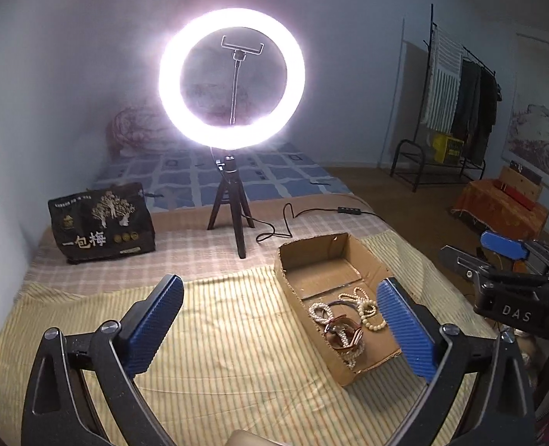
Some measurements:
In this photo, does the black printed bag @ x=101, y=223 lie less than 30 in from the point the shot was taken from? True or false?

true

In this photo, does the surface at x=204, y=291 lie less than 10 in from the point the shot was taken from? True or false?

false

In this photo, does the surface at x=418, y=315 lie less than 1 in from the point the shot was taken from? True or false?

false

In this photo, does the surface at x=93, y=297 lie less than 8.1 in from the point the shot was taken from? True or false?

false

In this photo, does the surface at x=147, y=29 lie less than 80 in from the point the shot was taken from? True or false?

true

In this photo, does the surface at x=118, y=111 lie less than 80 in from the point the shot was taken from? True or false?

true

